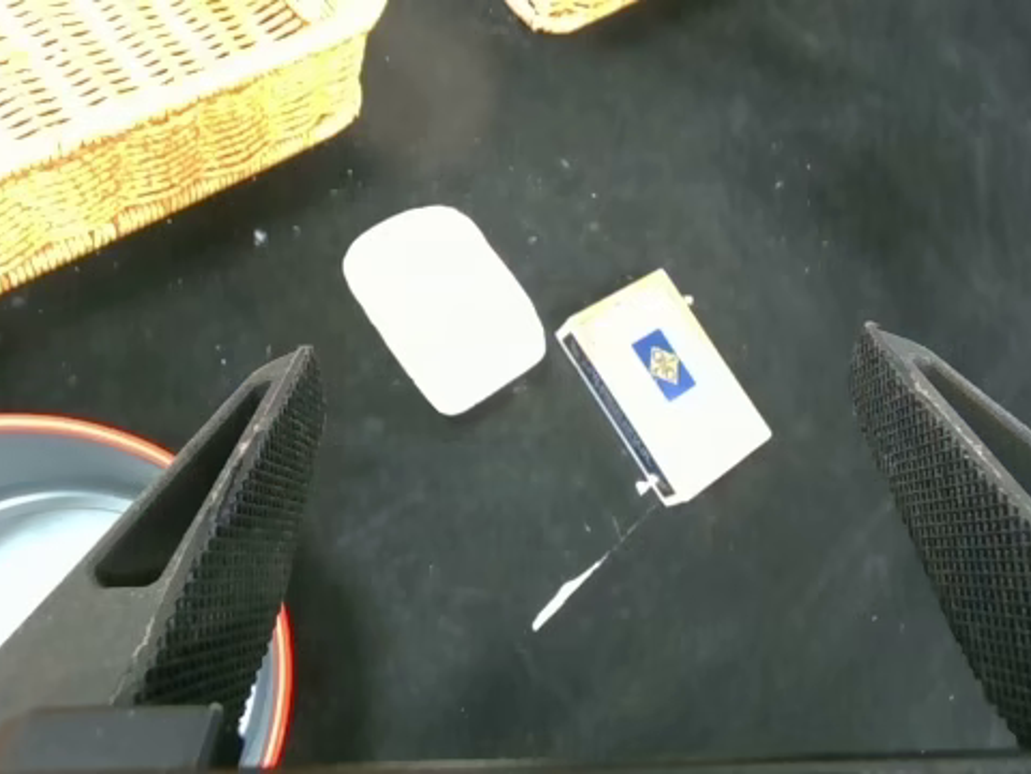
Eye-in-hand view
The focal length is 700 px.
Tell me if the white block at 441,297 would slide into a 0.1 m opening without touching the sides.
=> Yes
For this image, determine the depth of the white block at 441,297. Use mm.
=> 292 mm
